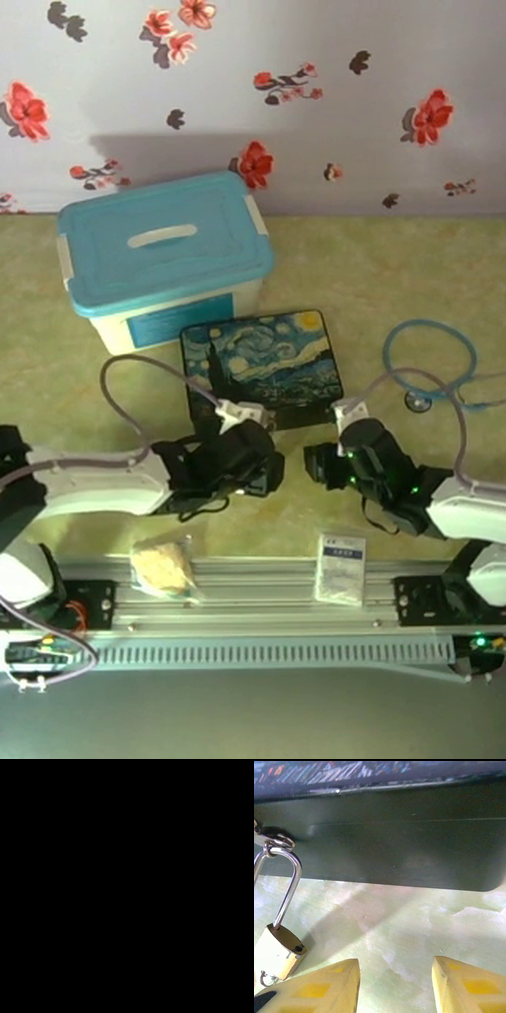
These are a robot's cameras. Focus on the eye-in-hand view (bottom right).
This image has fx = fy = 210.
> lateral/vertical alignment correction for the Starry Night box at (x=406, y=829)
[a] 4 mm right, 59 mm up [b] 4 mm right, 59 mm down
a
> How far forward until the jaws are level with the Starry Night box at (x=406, y=829)?
12 mm
